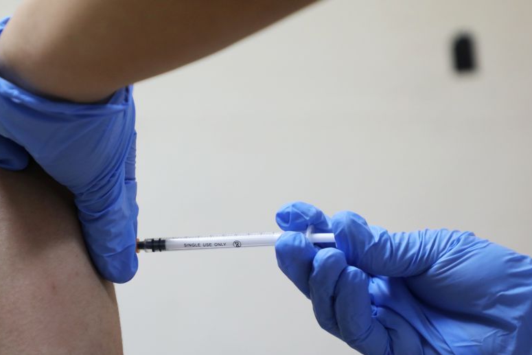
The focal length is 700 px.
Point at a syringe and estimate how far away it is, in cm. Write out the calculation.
Pixel: (224, 241)
Edges: (137, 245), (333, 237)
Size in pixels = √((333 − 137)² + (245 − 237)²) = 196 px
Physical size ≈ 10.4 cm
Distance = focal length × physical size ÷ size in pixels = 700 × 10.4 ÷ 196 = 37.1 cm
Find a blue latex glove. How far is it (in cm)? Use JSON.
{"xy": [60, 151], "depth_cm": 28.3}
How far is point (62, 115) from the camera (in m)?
0.267
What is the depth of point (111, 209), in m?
0.319
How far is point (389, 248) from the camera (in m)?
0.356
